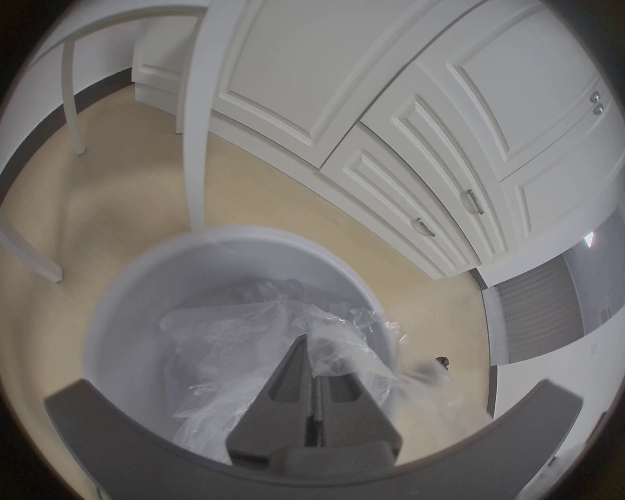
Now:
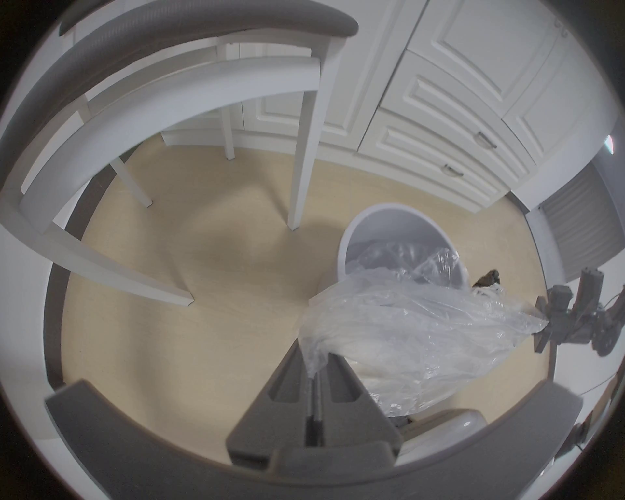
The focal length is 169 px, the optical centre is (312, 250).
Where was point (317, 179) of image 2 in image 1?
[258, 186]
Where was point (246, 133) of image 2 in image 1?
hidden
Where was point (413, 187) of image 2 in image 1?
[374, 233]
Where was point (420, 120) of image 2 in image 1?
[403, 153]
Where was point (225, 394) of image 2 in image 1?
out of view
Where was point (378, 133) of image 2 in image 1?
[349, 155]
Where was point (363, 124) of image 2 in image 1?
[334, 137]
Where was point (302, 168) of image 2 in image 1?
[182, 141]
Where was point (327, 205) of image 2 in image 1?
[253, 220]
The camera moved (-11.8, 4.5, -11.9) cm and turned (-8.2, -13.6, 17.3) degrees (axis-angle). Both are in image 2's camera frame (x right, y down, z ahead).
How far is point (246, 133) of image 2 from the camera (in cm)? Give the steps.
In image 1: hidden, so can't triangulate
Depth by eye: about 49.8 cm
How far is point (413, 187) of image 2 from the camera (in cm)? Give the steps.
In image 1: (374, 233)
Lens distortion: too large to triangulate
Depth by eye: about 65.0 cm
